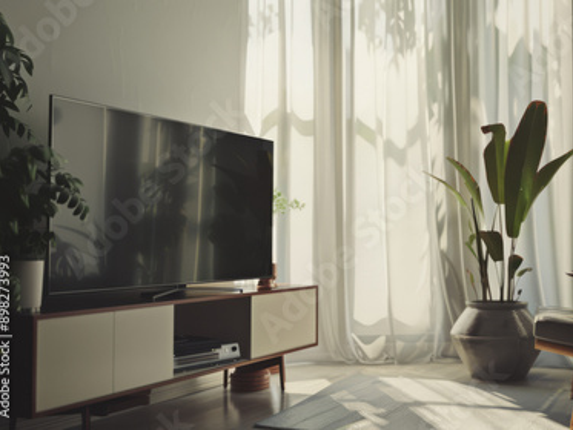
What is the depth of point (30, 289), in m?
2.129
